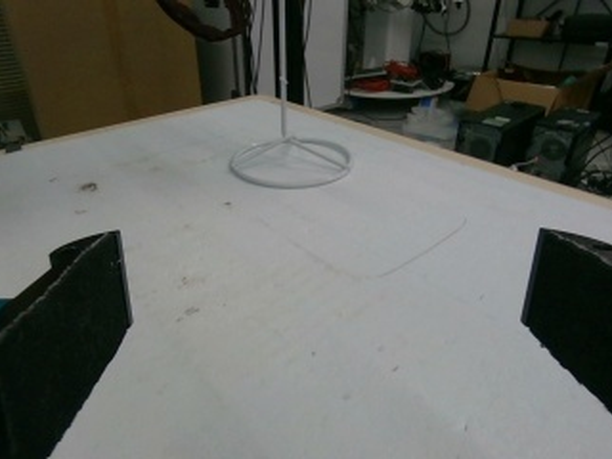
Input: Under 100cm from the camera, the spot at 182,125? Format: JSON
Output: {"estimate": true}
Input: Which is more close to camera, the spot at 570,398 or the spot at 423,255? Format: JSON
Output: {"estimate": "spot at 570,398"}
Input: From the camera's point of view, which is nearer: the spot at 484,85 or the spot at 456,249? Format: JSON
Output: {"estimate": "spot at 456,249"}
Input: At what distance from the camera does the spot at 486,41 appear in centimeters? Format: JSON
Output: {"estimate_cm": 323}
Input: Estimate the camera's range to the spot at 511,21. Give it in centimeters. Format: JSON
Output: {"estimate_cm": 288}
